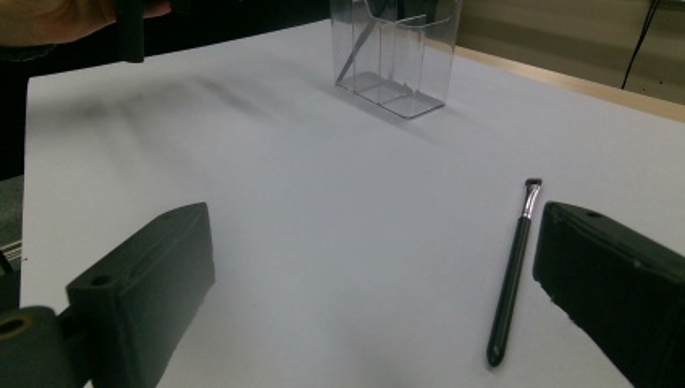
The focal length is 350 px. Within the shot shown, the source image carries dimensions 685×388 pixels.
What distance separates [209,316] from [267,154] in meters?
0.154

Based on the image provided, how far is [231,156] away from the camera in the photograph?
30.0 cm

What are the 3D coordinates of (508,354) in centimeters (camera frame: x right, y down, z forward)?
(7.4, 7.2, 15.6)

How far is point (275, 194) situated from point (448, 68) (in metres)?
0.208

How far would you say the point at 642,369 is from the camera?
65 millimetres

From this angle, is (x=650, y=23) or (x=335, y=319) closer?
(x=335, y=319)

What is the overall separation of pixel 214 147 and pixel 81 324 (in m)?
0.281

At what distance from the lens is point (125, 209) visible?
0.823 ft

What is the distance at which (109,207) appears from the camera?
0.253 meters

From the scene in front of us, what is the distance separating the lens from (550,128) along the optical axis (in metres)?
0.317

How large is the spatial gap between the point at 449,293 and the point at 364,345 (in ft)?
0.175

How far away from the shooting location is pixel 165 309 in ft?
0.194

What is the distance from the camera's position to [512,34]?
4.546 ft

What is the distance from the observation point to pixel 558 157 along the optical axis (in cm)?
27.9

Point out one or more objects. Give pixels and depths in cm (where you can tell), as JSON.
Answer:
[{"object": "clear plastic organiser", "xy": [399, 49]}, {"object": "black brush", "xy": [511, 269], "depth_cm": 19.0}]

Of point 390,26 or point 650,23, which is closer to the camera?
point 390,26

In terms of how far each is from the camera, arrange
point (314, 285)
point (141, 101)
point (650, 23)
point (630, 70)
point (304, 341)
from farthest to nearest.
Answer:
point (630, 70)
point (650, 23)
point (141, 101)
point (314, 285)
point (304, 341)

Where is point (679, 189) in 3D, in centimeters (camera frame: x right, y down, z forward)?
(23.2, -0.3, 24.0)
